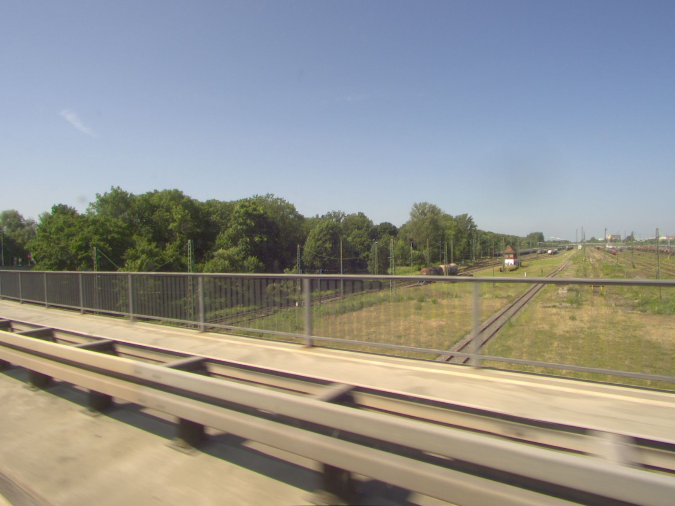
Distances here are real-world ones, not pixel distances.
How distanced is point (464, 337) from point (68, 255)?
2423 inches

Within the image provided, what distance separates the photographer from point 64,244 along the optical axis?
2528 inches

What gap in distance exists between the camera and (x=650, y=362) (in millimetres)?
34159

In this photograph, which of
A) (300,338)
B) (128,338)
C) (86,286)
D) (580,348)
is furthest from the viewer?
(300,338)

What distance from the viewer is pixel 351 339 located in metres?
45.4

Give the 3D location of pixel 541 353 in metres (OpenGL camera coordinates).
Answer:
(18.31, -8.74, -37.05)

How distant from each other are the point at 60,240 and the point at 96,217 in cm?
680

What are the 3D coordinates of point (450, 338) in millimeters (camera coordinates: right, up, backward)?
(12370, -8997, -45239)

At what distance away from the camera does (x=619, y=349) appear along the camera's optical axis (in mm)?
38605

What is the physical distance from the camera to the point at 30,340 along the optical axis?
149 inches

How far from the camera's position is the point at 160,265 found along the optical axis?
7518 centimetres

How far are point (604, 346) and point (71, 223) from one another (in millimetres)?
80183

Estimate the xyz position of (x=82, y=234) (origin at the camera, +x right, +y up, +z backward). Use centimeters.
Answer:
(-4218, 298, -6865)

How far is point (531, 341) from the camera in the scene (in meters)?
41.3

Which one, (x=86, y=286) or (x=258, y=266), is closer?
(x=86, y=286)

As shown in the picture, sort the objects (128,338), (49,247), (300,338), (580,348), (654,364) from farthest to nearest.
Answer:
(49,247) → (300,338) → (580,348) → (654,364) → (128,338)

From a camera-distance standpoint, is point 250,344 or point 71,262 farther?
point 71,262

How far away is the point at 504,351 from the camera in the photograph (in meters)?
38.8

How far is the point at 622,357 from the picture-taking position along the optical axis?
1397 inches

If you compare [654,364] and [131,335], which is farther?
[654,364]

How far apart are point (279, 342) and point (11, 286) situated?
3221 centimetres

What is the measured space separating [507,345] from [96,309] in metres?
38.4

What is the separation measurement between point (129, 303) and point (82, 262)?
70.0m
